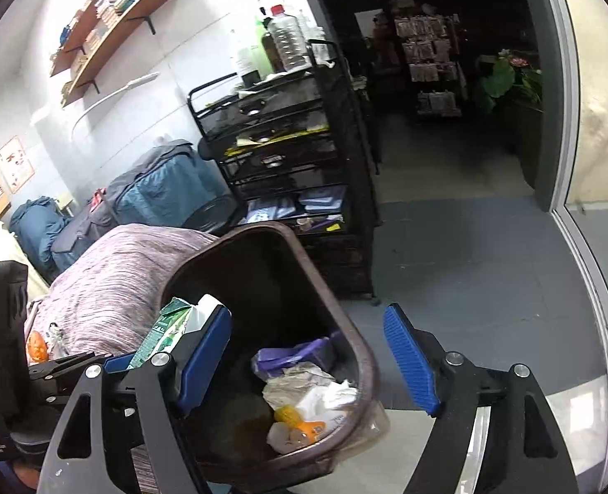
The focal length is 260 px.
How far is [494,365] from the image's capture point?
23.51 inches

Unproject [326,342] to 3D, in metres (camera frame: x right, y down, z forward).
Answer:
(0.041, 0.179, 0.455)

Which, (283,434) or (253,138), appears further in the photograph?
(253,138)

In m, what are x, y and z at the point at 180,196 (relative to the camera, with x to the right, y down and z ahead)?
(-0.544, -0.223, 1.018)

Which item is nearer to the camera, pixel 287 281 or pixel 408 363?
pixel 408 363

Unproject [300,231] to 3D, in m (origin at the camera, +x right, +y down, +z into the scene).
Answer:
(-0.010, -0.041, 0.666)

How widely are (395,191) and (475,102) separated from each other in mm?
950

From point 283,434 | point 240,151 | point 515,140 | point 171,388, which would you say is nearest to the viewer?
point 171,388

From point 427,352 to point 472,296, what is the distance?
0.956 meters

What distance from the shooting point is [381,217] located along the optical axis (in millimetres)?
1325

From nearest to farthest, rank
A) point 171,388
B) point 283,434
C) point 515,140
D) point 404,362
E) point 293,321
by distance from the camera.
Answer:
point 171,388 → point 404,362 → point 283,434 → point 293,321 → point 515,140

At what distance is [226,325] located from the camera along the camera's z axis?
0.379 feet

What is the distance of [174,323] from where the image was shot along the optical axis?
165 mm

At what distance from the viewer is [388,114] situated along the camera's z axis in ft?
8.591

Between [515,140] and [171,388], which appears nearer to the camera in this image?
[171,388]

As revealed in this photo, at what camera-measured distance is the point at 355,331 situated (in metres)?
0.199

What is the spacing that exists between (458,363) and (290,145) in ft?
1.967

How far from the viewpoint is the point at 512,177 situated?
1.194 m

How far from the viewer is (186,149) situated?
3.529 feet

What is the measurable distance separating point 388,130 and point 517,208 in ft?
5.254

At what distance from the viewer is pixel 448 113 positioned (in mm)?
2001

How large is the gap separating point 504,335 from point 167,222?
1.361 metres

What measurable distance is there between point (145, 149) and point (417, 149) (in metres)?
1.984
